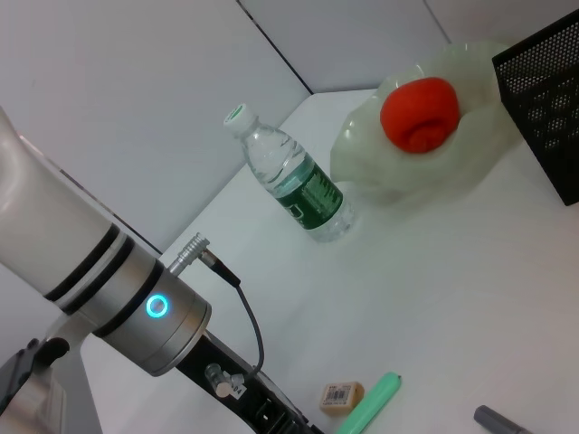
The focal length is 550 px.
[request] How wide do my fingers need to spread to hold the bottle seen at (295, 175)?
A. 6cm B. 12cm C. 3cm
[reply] A
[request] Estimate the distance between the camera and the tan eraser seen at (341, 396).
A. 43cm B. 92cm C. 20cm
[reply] A
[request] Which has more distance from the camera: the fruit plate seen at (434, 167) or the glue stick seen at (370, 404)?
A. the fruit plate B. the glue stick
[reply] A
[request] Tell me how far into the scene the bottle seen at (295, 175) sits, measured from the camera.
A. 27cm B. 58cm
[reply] B
